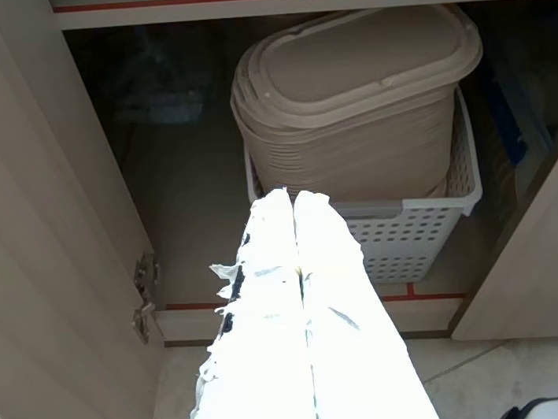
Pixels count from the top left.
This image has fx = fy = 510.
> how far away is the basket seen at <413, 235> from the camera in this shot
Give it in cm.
63.3 cm from the camera.
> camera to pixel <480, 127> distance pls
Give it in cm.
Roughly 71.2 cm.
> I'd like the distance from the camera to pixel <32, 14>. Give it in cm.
I'd say 38.9 cm.
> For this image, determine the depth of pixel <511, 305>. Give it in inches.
About 25.0 in.
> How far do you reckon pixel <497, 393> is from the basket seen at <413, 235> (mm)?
Around 283 mm.
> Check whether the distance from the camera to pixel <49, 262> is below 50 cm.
Yep.
